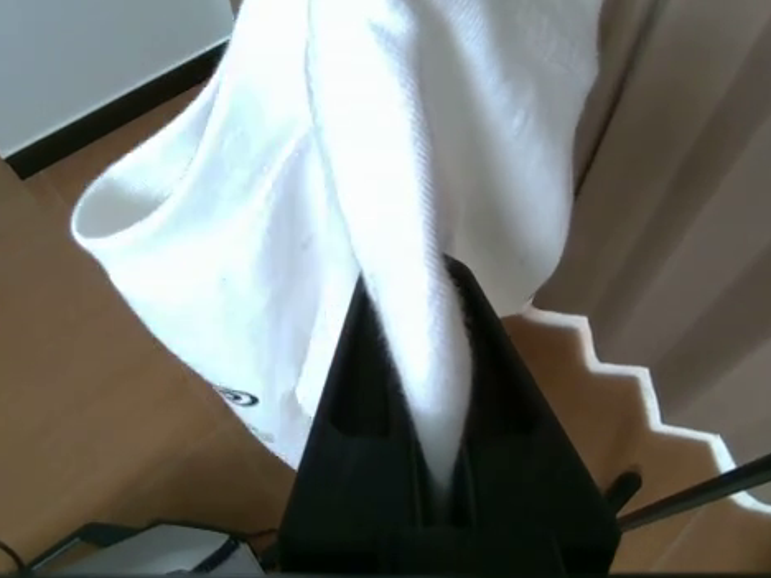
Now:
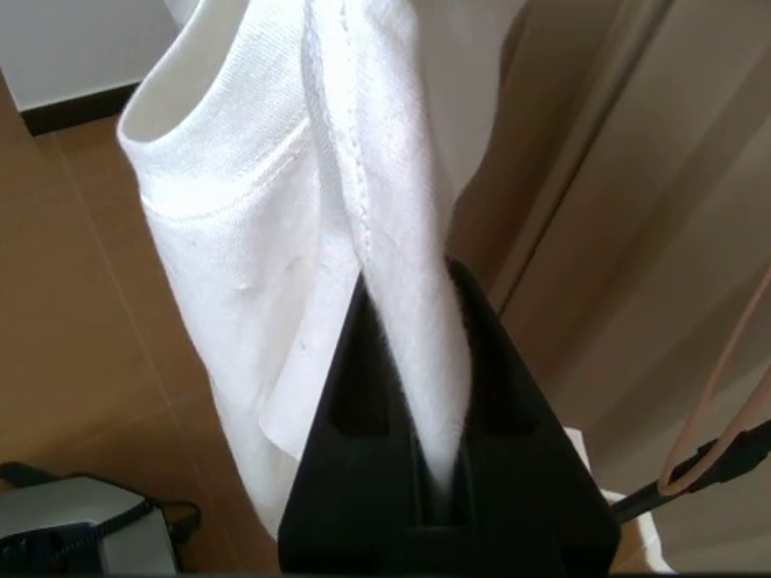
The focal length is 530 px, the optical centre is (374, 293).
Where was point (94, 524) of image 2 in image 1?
[187, 571]
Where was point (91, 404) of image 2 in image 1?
[150, 441]
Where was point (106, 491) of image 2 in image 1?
[189, 535]
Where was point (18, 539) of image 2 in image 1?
out of view
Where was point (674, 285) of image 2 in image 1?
[740, 206]
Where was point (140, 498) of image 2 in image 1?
[225, 536]
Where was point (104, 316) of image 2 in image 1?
[141, 350]
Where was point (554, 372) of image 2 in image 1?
[611, 313]
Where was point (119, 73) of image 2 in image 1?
[91, 93]
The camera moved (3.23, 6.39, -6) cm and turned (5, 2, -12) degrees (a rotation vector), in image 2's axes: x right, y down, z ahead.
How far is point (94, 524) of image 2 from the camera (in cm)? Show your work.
Same point in image 1: (187, 571)
Lens distortion: small
With the camera's turn undone = (187, 571) rotated by (-5, -2, 12) degrees = (94, 586)
Parallax in y = 586 - 524 = 62 px
Pixels from centre = 586 - 293 = 293 px
Depth = (focal length × move down - pixels from centre × move ahead) / parallax = (530 × 6.39 - 293 × (-6)) / 62 = (3386.7 - (-1758)) / 62 = 5144.7 / 62 = 83.0 cm
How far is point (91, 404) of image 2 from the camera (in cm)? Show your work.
Same point in image 1: (150, 441)
Lens distortion: small
With the camera's turn undone = (150, 441) rotated by (-5, -2, 12) degrees = (90, 440)
Parallax in y = 440 - 404 = 36 px
Pixels from centre = 440 - 293 = 147 px
Depth = (focal length × move down - pixels from centre × move ahead) / parallax = (530 × 6.39 - 147 × (-6)) / 36 = (3386.7 - (-882)) / 36 = 4268.7 / 36 = 118.6 cm
